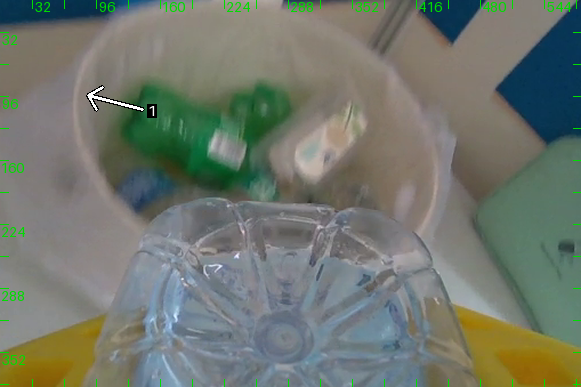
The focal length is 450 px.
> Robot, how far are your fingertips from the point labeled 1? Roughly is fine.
Roughly 24 centimeters.
